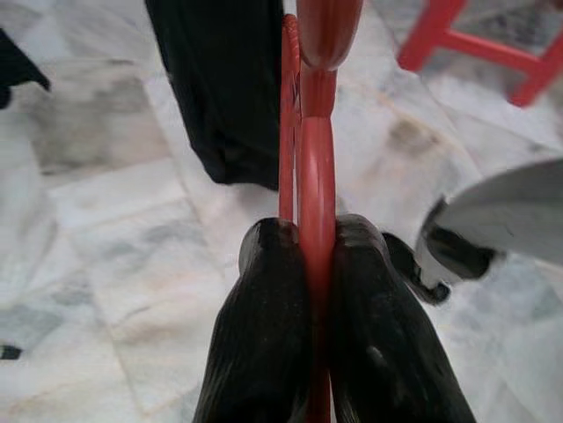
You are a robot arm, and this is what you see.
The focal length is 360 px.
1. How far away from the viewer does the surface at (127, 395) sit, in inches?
28.5in
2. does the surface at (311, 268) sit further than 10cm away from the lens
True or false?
False
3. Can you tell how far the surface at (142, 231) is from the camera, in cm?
80.2cm
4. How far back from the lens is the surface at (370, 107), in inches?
34.2in
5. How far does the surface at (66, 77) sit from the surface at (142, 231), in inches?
18.0in
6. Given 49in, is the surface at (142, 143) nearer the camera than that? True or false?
True
